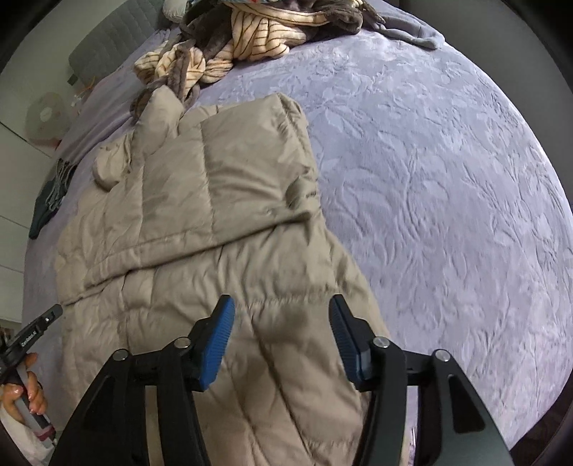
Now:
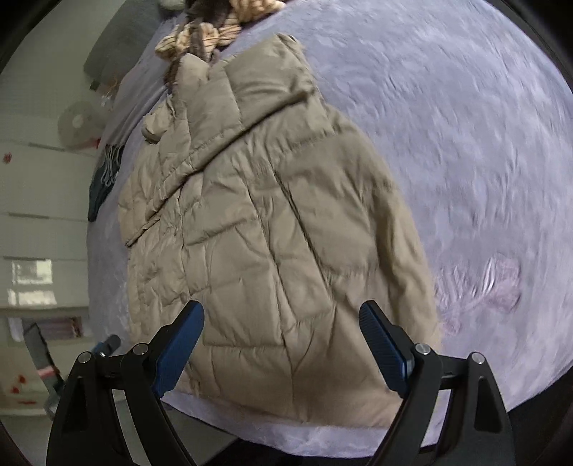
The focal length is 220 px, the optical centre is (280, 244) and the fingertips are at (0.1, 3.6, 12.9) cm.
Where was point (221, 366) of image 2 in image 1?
out of view
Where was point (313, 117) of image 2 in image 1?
[315, 260]
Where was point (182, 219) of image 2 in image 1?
[126, 320]
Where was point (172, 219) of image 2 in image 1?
[114, 310]
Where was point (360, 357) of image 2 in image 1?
out of view
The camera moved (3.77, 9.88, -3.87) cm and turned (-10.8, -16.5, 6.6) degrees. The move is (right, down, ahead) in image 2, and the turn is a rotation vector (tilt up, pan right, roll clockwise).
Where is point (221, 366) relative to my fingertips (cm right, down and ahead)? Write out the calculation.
Match in image 1: out of view, so can't triangulate
Estimated depth ~ 20.4 cm
Right of the camera ~ -6.3 cm
Down from the camera ~ 13.0 cm
From the fingertips = (right, down, depth) - fingertips = (-6.3, 13.0, 20.4) - (0.1, 3.6, 12.9) = (-6.4, 9.4, 7.5) cm
Would closing now pinch that exact spot? no
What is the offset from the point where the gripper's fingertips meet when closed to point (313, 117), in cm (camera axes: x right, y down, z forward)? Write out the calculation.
Match in image 1: (315, 260)
Lens distortion: too large to triangulate
Estimated depth ~ 18.5 cm
Right of the camera ~ 3.3 cm
Down from the camera ~ -12.3 cm
From the fingertips = (right, down, depth) - fingertips = (3.3, -12.3, 18.5) - (0.1, 3.6, 12.9) = (3.2, -15.9, 5.6) cm
Would closing now pinch that exact spot? no
